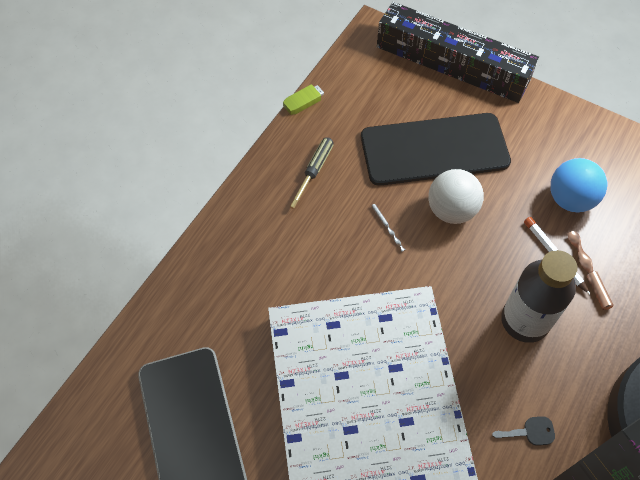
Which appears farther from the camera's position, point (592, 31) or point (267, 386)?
point (592, 31)

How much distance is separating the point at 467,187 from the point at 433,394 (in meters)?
0.211

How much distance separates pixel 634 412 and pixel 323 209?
0.361 meters

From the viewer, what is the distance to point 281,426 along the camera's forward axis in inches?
27.19

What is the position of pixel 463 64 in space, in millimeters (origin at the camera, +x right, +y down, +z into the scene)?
(167, -204, 864)

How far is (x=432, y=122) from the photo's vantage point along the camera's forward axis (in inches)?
33.40

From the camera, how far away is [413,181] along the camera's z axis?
818 mm

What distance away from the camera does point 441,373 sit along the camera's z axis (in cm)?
69.2

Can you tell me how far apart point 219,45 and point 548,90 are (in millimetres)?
1263

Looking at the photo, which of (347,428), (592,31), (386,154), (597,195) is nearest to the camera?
(347,428)

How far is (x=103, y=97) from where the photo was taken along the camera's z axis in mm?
1889

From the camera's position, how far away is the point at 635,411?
662mm

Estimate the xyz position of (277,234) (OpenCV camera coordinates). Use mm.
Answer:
(-45, -6, 788)

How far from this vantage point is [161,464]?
0.666 m

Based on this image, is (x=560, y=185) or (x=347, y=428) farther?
(x=560, y=185)

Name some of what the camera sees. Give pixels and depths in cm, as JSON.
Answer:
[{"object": "plug", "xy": [303, 99], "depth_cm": 86.2}, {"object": "ball", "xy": [578, 185], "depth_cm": 75.7}]

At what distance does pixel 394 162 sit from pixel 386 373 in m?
0.247

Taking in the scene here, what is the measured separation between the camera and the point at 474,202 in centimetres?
75.4
